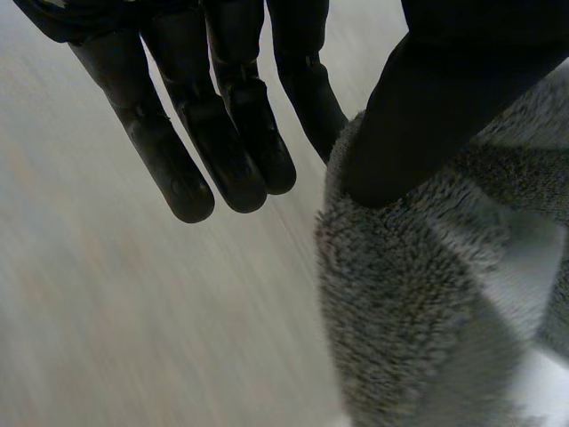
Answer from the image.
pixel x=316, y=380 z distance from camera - 56.4 cm.
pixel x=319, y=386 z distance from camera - 56.4 cm.
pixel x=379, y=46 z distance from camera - 71.8 cm.
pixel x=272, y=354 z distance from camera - 55.8 cm.
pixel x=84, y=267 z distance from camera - 52.2 cm.
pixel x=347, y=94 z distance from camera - 67.9 cm.
